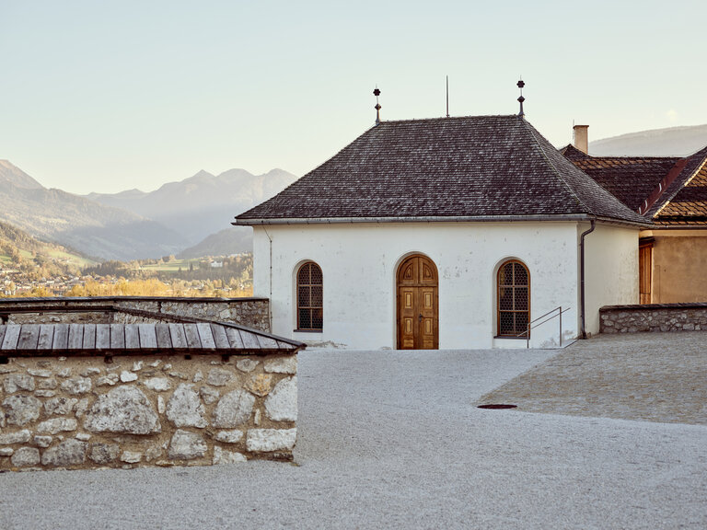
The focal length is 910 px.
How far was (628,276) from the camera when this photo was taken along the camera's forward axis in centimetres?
2627

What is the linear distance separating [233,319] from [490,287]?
21.7 feet

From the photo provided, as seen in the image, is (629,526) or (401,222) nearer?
(629,526)

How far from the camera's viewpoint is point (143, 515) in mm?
6363

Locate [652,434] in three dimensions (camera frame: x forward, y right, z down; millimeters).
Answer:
(9508, 3110, 1768)

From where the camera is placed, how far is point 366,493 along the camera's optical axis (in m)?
6.91

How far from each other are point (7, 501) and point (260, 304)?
1813 cm

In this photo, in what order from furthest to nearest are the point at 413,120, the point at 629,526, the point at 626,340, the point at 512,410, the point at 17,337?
the point at 413,120, the point at 626,340, the point at 512,410, the point at 17,337, the point at 629,526

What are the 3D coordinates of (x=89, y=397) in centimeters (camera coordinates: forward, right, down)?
(744, -215, 108)

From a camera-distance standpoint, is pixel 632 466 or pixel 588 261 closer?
pixel 632 466

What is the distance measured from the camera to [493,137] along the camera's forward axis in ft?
84.8

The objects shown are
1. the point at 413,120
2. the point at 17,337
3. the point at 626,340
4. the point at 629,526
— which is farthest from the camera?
the point at 413,120

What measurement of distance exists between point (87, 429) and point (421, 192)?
691 inches

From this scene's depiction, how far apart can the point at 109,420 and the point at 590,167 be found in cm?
2669

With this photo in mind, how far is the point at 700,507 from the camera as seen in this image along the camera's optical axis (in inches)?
259

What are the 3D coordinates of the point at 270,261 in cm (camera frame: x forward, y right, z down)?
(2519, -230, -9)

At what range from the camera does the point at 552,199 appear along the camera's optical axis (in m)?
22.7

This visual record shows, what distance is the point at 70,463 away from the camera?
741 centimetres

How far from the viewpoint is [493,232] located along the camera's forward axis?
2306cm

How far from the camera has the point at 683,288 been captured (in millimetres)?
27094

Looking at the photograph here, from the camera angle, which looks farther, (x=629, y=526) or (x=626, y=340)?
(x=626, y=340)

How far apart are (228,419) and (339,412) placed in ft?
11.7

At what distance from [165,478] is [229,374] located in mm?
983
